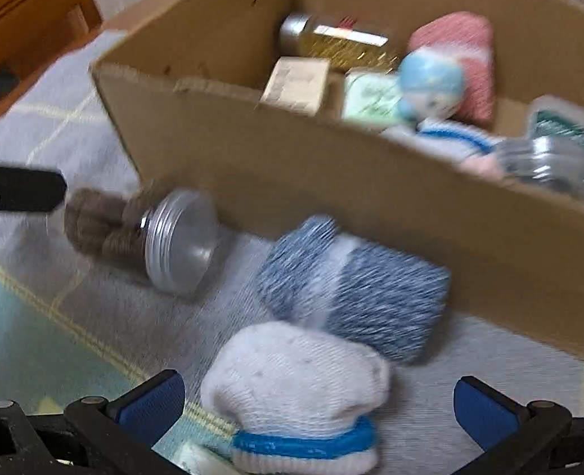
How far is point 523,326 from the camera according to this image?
185 millimetres

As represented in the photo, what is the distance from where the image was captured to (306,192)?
0.176 meters

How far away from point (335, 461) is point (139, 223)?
146 mm

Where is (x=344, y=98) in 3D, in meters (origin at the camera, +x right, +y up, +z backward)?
(0.036, 0.100, -0.286)

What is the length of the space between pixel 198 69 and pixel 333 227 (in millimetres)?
159

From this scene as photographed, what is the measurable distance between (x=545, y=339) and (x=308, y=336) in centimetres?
12.9

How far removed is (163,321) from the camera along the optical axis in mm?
218

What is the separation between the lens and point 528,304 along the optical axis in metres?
0.166

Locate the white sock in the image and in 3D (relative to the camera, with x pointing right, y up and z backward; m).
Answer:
(299, 395), at (0.002, -0.060, -0.152)

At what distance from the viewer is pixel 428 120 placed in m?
0.252

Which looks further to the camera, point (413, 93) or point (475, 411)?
point (413, 93)

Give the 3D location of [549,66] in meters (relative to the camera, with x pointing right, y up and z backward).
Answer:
(0.197, 0.140, -0.264)

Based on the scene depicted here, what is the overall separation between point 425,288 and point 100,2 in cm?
211.6

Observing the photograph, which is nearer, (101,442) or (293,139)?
(101,442)

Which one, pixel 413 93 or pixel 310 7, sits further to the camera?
pixel 310 7

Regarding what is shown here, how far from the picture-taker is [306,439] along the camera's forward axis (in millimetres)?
152

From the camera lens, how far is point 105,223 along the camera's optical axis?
21.2 centimetres

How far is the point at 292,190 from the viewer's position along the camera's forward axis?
18.1cm
